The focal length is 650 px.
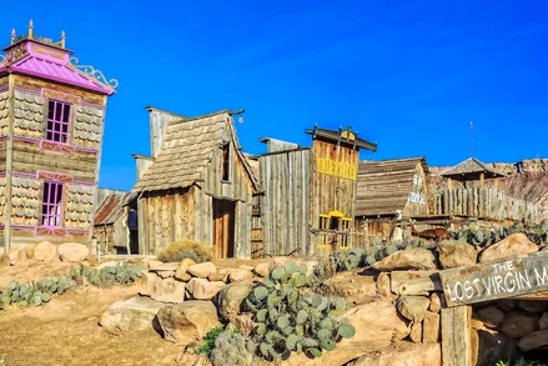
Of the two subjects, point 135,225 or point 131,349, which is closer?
point 131,349

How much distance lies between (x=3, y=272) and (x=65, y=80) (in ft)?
19.6

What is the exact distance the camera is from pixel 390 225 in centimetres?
2634

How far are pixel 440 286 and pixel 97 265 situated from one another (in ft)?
32.0

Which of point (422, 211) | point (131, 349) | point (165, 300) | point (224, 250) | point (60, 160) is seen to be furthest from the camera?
point (422, 211)

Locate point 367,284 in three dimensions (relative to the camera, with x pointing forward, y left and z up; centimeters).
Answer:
(989, -143, -154)

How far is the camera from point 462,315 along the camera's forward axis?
8.47 meters

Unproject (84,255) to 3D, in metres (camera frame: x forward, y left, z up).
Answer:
(16.61, 4.86, -1.86)

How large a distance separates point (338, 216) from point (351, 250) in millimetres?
12196

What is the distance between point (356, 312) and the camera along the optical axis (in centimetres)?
924

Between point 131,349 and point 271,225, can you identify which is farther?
point 271,225

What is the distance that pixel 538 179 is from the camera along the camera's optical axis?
75442 mm

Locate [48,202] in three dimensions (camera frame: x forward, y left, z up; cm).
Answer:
(1896, 659, -59)

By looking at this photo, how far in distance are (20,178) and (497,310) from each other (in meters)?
13.9

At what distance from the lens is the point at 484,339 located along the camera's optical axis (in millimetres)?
9091

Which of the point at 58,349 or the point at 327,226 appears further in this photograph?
the point at 327,226

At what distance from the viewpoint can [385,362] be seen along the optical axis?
815cm

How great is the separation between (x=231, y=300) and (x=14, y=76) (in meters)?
11.2

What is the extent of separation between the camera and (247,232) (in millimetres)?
21959

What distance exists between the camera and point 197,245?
56.8 ft

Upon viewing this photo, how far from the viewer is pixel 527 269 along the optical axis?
8.07 metres

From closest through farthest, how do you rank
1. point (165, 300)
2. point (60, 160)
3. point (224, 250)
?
point (165, 300) → point (60, 160) → point (224, 250)

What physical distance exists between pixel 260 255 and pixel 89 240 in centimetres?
609
